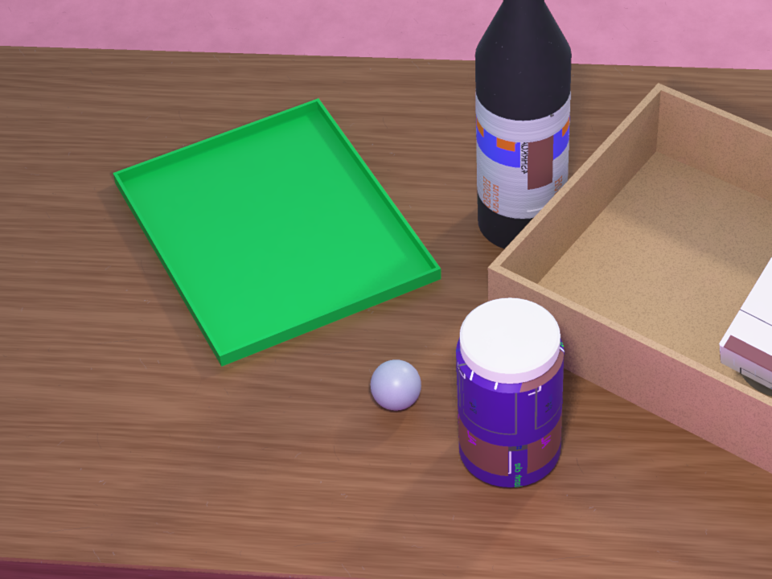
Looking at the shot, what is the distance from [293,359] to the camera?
1574mm

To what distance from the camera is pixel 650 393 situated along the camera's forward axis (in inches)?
59.24

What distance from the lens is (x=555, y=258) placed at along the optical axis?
5.322 ft

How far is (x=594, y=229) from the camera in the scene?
5.421 feet

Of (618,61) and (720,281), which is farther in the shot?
(618,61)

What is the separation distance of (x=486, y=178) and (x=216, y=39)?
1.472 metres

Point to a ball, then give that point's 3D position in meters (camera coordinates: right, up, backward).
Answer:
(396, 384), at (0.008, -0.074, -1.505)

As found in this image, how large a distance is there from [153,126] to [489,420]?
1.695 feet

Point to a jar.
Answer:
(510,392)

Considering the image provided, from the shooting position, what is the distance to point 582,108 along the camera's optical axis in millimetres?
1759

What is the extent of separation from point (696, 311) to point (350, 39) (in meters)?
1.491

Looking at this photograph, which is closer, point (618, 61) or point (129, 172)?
point (129, 172)

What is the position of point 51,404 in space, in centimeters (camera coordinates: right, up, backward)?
(-26.7, -9.2, -155.4)

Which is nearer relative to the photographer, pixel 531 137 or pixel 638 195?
pixel 531 137

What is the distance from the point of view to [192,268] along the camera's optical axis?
64.71 inches

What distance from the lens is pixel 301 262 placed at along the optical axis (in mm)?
1642

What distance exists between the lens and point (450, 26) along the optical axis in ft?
9.831

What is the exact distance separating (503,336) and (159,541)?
1.000ft

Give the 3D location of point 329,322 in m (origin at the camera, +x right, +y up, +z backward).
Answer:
(-0.047, -0.027, -1.597)
